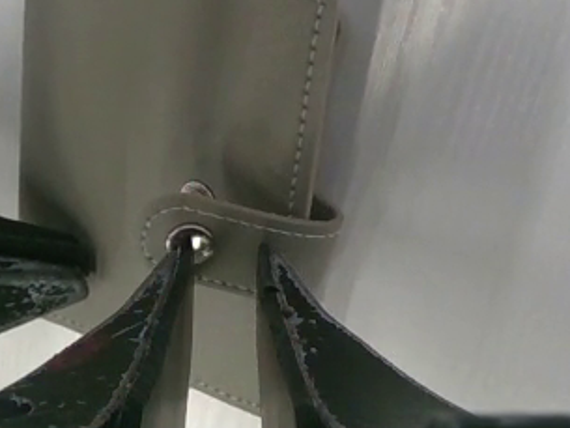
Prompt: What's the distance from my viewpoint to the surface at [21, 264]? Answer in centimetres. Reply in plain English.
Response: Relative to the camera, the surface at [21, 264] sits at a depth of 16.3 centimetres.

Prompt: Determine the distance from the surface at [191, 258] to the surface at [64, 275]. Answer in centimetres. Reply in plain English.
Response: The distance from the surface at [191, 258] to the surface at [64, 275] is 3.9 centimetres.

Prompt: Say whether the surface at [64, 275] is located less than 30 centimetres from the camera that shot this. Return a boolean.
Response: true

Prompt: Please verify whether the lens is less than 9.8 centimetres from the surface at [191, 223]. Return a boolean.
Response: false

